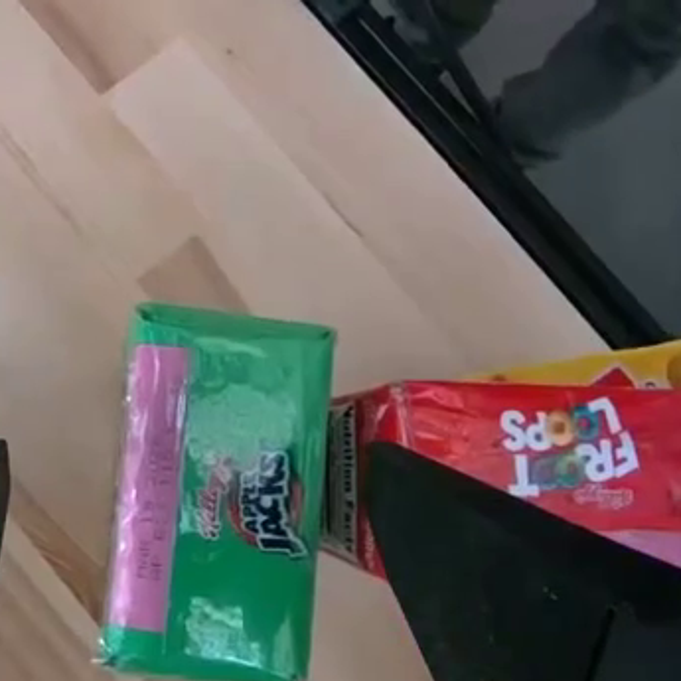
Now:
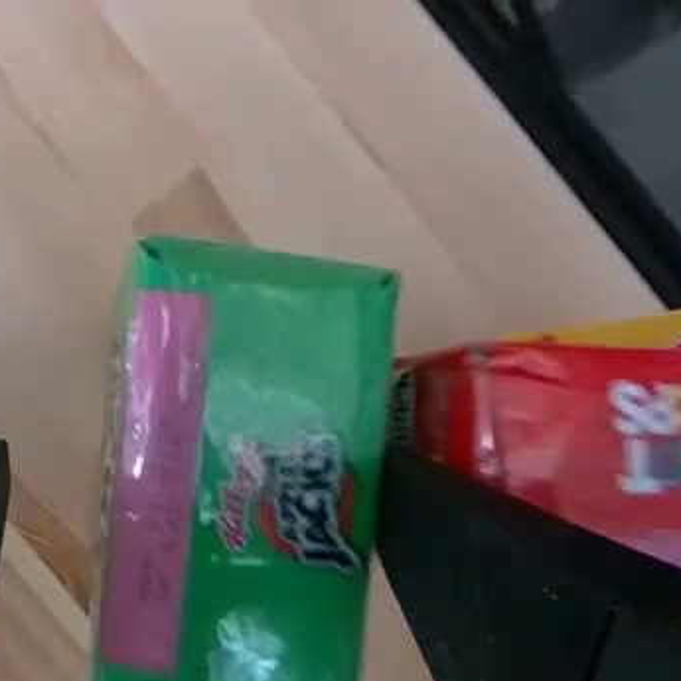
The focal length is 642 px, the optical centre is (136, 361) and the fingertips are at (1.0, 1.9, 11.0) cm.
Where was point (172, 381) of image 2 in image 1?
[161, 412]
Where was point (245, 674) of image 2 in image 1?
[218, 632]
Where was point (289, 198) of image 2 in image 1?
[275, 259]
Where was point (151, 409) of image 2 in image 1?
[145, 432]
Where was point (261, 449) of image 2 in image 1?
[229, 462]
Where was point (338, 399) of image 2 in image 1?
[288, 425]
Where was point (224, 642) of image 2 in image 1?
[201, 608]
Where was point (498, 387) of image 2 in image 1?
[414, 415]
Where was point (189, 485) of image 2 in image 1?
[174, 489]
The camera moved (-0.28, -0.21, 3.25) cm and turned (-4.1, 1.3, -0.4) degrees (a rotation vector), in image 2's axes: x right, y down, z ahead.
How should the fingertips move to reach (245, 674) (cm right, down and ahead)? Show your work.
Match in image 1: (218, 632)
Lens distortion: small
Corrected for the turn = (218, 632) rotated by (4.1, -1.3, 0.4) degrees = (200, 579)
Shift in y = 579 - 674 = -95 px
Pixels from centre = 579 - 361 = 218 px
Depth = (focal length * move down - pixels from centre * move ahead) / shift = (642 * (-0.21) - 218 * 3.25) / (-95) = (-134.82 - 708.5) / (-95) = -843.32 / (-95) = 8.9 cm
Right of the camera = (x - centre x) * depth / focal length = (245 - 136) * 8.9 / 642 = 1.5 cm
Down from the camera = (y - centre y) * depth / focal length = (674 - 361) * 8.9 / 642 = 4.3 cm
Offset = (right, down, depth) - fingertips = (1.5, 4.3, 8.9) - (1.0, 1.9, 11.0) = (0.5, 2.4, -2.1) cm
Would closing now pinch that exact spot? maybe
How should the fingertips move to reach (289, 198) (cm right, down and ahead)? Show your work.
Match in image 1: (275, 259)
Lens distortion: small
Corrected for the turn = (275, 259) rotated by (4.1, -1.3, 0.4) degrees = (263, 213)
Shift in x = 263 - 289 = -26 px
Pixels from centre = 263 - 136 = 127 px
Depth = (focal length * move right - pixels from centre * move ahead) / shift = (642 * (-0.28) - 127 * 3.25) / (-26) = (-179.76 - 412.75) / (-26) = -592.51 / (-26) = 22.8 cm
Right of the camera = (x - centre x) * depth / focal length = (289 - 136) * 22.8 / 642 = 5.4 cm
Down from the camera = (y - centre y) * depth / focal length = (198 - 361) * 22.8 / 642 = -5.8 cm
Offset = (right, down, depth) - fingertips = (5.4, -5.8, 22.8) - (1.0, 1.9, 11.0) = (4.4, -7.7, 11.8) cm
Would closing now pinch that exact spot? no
